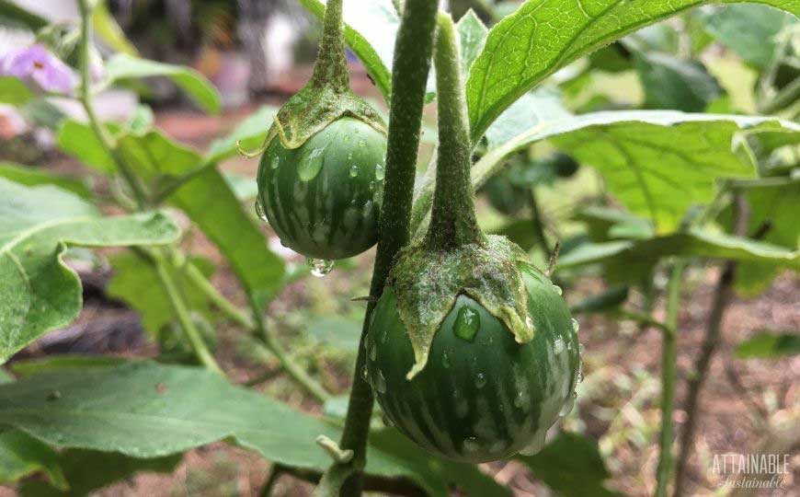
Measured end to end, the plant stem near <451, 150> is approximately five centimetres.
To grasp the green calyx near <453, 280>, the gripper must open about three centimetres.
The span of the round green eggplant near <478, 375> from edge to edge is five centimetres.
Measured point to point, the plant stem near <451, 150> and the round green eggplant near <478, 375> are five centimetres apart.
